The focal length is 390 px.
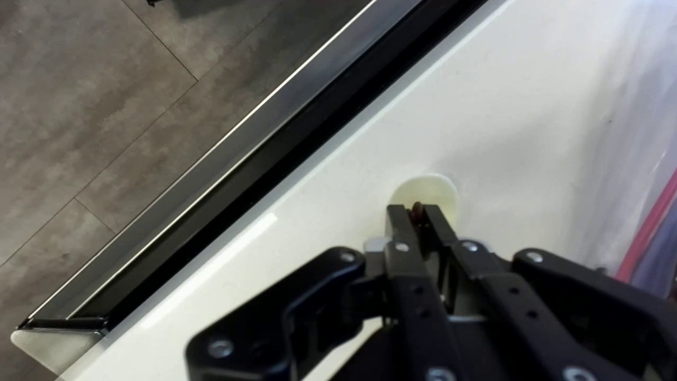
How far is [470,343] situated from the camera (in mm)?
87

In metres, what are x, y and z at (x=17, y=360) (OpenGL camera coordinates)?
(-0.996, -0.520, -1.193)

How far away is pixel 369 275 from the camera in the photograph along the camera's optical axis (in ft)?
0.394

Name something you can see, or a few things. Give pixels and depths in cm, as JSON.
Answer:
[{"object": "pale spoon", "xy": [429, 187], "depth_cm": 18.6}, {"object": "little brown bean", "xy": [417, 210], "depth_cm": 17.6}]

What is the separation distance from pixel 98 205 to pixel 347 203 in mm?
1108

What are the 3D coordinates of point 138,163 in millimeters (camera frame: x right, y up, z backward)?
(-550, 76, -1054)

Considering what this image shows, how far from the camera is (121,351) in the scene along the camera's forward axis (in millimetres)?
209

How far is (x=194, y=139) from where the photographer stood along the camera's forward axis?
1.053 metres

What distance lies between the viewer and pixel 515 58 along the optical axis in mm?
182

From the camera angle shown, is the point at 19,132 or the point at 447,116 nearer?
the point at 447,116

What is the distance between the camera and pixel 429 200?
189mm

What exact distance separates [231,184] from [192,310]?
2.98 inches

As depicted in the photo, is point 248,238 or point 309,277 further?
point 248,238

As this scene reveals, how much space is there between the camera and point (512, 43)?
0.180 metres

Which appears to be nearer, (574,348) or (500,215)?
(574,348)

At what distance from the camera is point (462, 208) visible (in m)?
0.200

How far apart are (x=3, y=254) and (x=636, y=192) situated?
1417mm

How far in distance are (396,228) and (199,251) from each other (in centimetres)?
15.9
